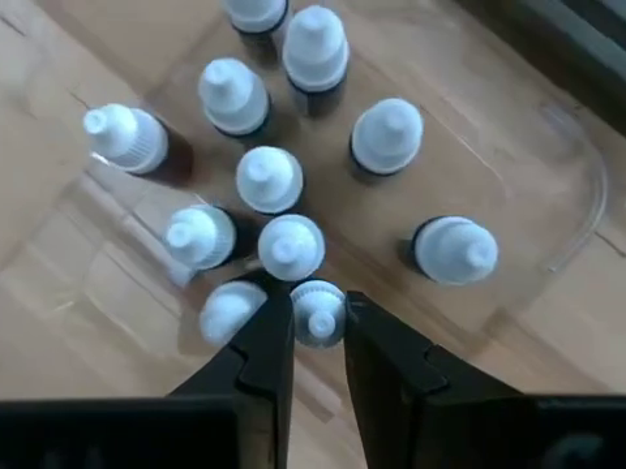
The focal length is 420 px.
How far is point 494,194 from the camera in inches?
5.86

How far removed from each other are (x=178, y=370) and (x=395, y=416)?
0.11 meters

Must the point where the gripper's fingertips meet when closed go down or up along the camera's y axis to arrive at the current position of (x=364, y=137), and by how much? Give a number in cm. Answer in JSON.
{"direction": "up", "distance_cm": 4.4}

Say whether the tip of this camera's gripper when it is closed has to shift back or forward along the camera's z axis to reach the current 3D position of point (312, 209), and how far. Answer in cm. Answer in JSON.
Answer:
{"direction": "forward", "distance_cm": 3.9}

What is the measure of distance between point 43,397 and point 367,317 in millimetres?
138

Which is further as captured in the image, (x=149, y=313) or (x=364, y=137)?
(x=149, y=313)

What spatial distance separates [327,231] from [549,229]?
76 mm

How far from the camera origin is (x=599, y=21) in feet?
0.42

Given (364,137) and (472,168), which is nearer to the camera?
(364,137)

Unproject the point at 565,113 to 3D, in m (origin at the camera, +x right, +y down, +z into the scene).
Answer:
(0.084, -0.040, 0.147)

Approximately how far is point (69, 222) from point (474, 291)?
0.15m

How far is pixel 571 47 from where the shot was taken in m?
0.14

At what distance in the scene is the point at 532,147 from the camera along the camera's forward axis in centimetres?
14.8

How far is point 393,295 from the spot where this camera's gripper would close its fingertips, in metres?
0.05

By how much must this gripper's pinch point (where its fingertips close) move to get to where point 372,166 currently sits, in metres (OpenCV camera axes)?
(0.013, -0.037, 0.006)

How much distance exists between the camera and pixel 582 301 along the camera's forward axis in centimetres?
15.1

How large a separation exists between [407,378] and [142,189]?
12.1cm

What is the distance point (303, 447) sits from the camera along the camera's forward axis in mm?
152

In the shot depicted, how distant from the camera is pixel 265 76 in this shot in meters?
0.15

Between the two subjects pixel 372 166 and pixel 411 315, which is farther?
pixel 411 315

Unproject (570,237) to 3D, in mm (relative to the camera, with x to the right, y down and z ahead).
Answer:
(88, 1, 150)

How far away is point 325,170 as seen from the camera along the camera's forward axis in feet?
0.49

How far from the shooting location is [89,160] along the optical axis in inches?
5.93

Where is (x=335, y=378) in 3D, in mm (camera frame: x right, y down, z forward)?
(8, 51, 151)

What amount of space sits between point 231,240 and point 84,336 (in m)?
0.08
